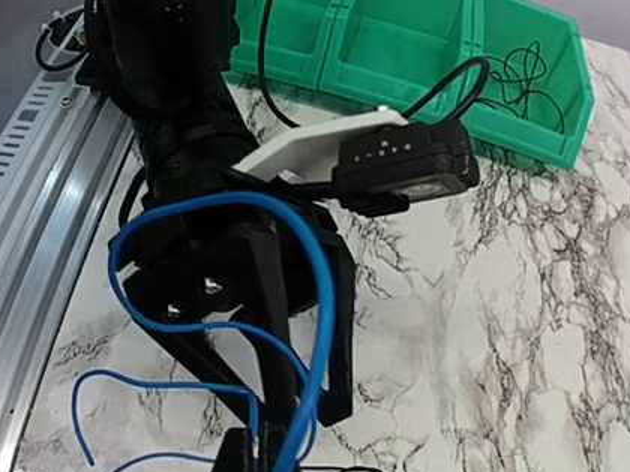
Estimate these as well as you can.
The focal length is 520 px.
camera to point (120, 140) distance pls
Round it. 16 in.
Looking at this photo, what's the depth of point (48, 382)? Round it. 12 in.
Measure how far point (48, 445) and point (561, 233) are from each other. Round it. 17 in.
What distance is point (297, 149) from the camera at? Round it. 8 in.
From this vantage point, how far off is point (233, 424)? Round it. 12 in.
